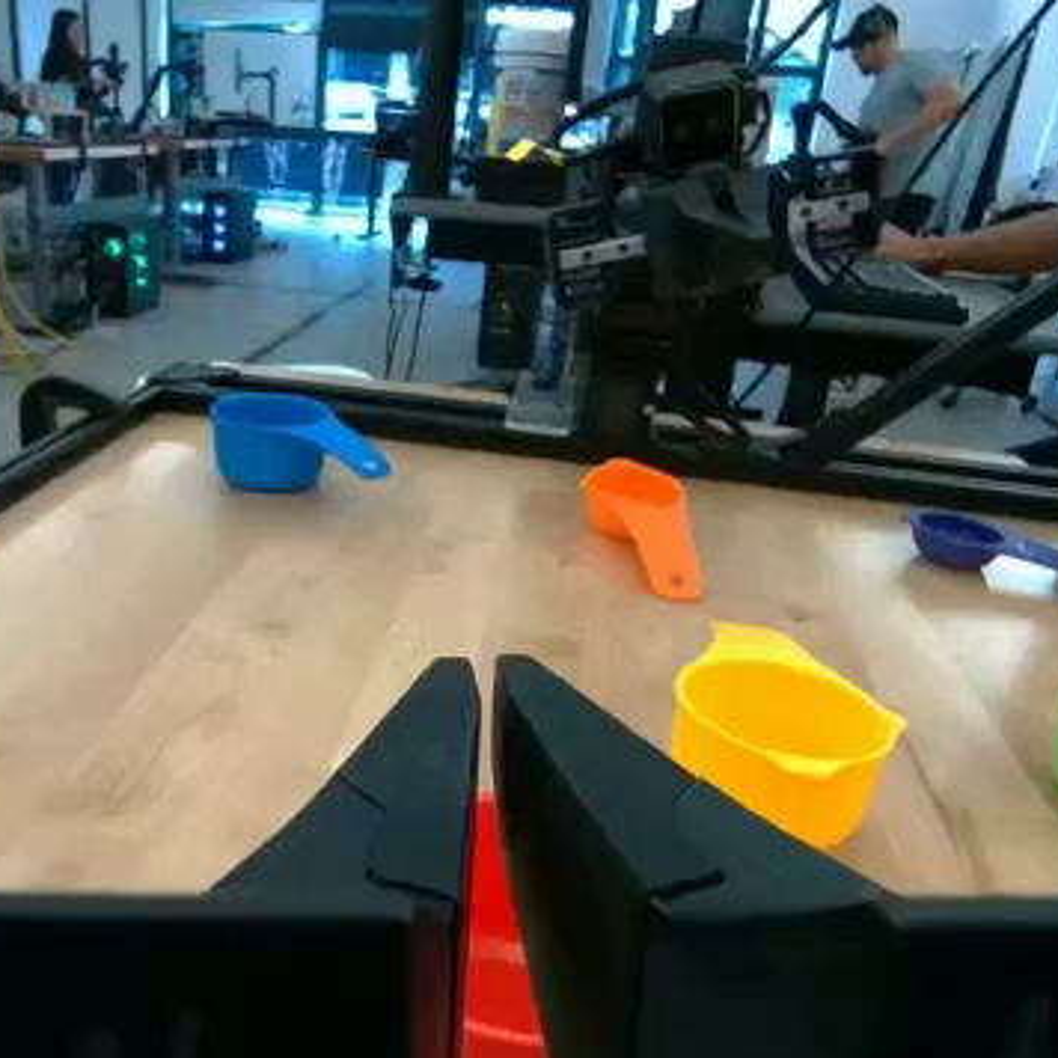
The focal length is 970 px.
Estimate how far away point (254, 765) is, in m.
0.375
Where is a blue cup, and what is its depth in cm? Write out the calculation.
Pixel: (277, 429)
Edge pixels: (215, 442), (367, 442)
Apparent span = 367 - 215 = 152 px
Real span ~ 10.3 cm
Distance = focal length * real span / apparent span = 970 * 10.3 / 152 = 65.7 cm
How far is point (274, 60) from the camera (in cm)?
507.6
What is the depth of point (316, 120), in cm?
513.7
